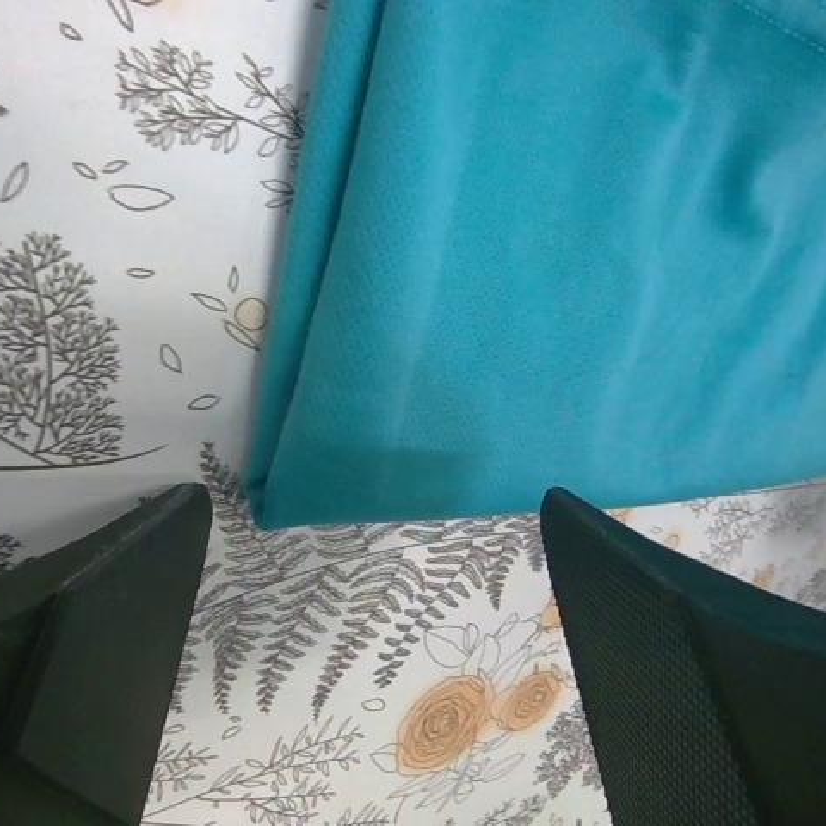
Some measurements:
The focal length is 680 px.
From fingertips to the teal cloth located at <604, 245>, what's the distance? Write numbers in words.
nine centimetres
